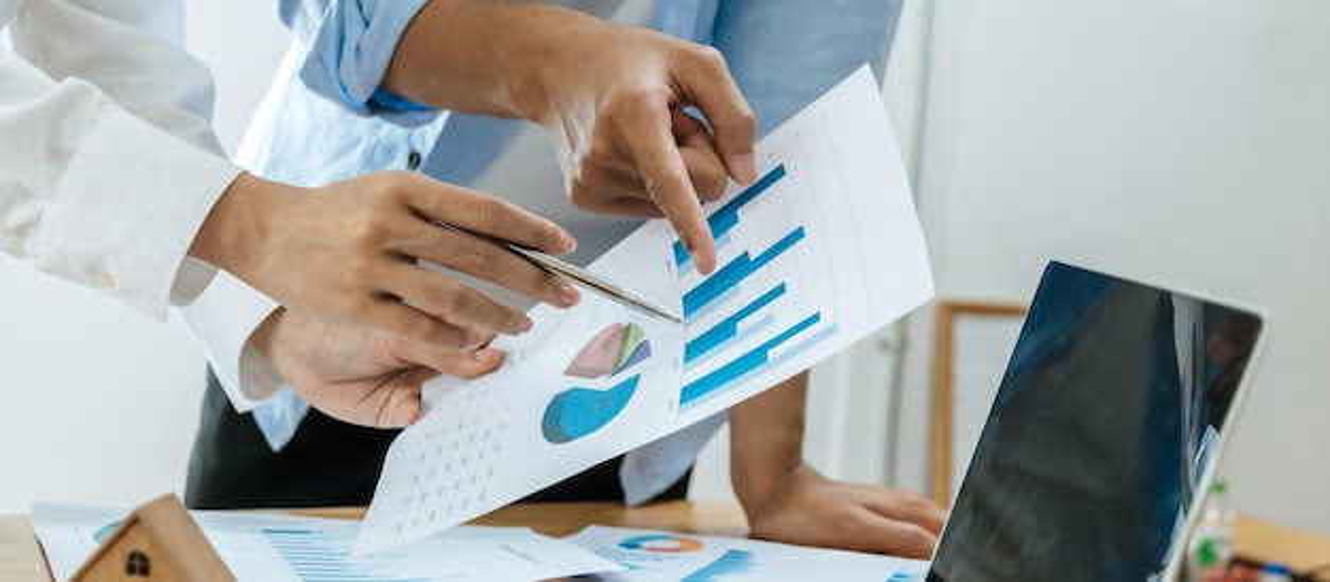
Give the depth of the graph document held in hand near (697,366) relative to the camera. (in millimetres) 1123 millimetres.
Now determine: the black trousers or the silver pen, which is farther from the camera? The black trousers.
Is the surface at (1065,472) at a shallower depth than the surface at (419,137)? Yes.
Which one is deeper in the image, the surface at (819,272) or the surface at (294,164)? The surface at (294,164).
